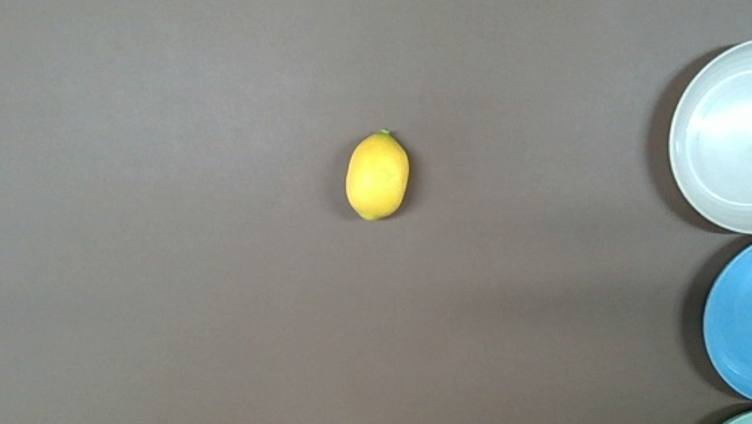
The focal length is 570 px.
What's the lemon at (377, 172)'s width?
0.060 meters
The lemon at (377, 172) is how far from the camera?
0.563 meters
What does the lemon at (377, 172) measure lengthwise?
0.086 meters
